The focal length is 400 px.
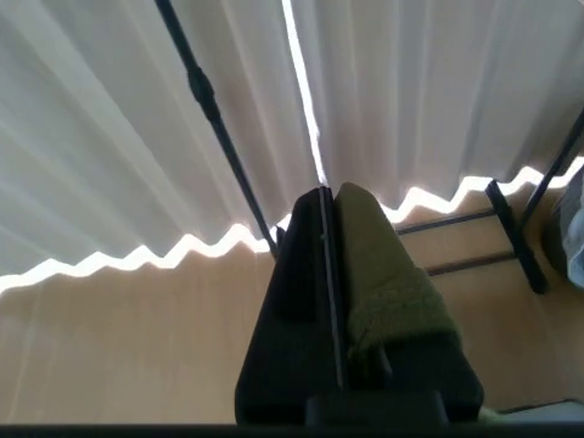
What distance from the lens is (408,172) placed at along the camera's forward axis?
126.6cm

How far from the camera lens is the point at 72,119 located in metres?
0.928

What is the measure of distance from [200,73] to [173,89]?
291 millimetres

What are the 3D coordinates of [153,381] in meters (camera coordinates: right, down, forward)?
(-0.429, 0.509, 1.267)

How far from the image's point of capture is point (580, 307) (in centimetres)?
112.0

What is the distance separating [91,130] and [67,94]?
115 millimetres

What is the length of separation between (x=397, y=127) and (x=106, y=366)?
3.865ft

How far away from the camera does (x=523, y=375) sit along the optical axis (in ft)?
3.494

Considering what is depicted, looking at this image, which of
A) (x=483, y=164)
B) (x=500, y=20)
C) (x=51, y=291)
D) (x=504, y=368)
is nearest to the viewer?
(x=500, y=20)

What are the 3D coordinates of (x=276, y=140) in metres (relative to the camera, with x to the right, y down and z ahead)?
(-0.037, -0.209, 1.066)

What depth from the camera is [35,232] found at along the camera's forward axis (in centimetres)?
128.8

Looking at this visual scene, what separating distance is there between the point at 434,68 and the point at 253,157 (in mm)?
514

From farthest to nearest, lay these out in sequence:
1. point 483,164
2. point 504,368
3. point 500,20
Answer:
1. point 483,164
2. point 504,368
3. point 500,20

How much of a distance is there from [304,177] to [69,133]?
610 millimetres

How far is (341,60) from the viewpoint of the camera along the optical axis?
34.64 inches

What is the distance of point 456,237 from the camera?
51.05 inches

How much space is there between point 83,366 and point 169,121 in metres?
0.906

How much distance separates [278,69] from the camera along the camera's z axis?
85.1 cm

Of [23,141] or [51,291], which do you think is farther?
[51,291]

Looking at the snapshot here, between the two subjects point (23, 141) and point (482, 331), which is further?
point (482, 331)

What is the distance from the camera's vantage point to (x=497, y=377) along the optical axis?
107.5 cm

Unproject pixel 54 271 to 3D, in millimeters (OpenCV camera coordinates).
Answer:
(-881, 197, 1516)

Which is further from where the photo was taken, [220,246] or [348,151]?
[220,246]
